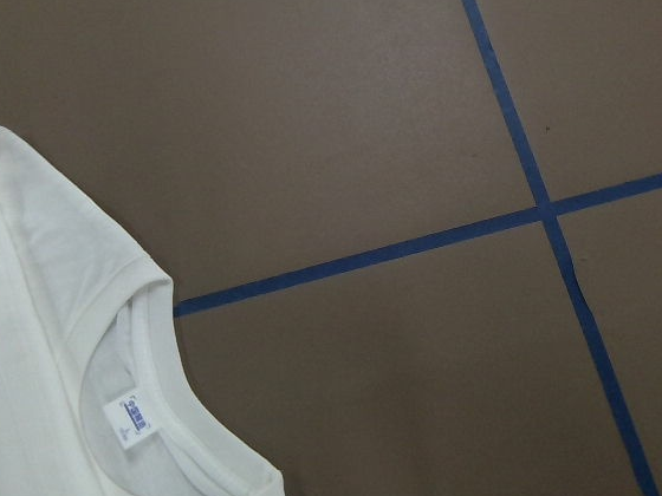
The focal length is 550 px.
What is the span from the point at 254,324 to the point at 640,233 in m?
0.260

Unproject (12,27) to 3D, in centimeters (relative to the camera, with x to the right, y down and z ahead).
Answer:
(-25.6, -17.8, 44.1)

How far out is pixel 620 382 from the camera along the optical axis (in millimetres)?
333

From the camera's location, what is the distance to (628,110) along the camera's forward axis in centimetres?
37.6

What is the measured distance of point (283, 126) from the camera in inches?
15.62

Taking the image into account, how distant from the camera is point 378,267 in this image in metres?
0.365

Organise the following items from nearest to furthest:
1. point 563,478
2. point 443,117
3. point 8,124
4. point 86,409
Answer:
1. point 563,478
2. point 86,409
3. point 443,117
4. point 8,124

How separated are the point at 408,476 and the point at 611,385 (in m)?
0.137

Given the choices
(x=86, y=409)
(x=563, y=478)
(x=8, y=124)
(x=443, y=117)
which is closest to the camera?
(x=563, y=478)

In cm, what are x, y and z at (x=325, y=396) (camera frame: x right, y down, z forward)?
(-0.3, 9.4, 34.7)

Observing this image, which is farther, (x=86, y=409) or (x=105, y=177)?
(x=105, y=177)

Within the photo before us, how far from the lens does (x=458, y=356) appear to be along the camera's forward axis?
34.6cm

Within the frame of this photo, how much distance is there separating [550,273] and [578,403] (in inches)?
3.22

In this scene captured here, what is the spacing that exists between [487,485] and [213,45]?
362 millimetres

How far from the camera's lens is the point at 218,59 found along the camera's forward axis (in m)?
0.416

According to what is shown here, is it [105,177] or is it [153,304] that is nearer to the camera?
[153,304]

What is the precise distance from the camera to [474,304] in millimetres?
353

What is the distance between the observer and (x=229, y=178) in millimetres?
390

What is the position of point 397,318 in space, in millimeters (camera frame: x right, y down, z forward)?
(43, 46, 355)

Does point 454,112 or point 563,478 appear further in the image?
point 454,112

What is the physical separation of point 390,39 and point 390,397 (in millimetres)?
259

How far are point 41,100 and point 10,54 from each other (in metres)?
0.054

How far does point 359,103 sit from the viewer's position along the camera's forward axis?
0.396 meters
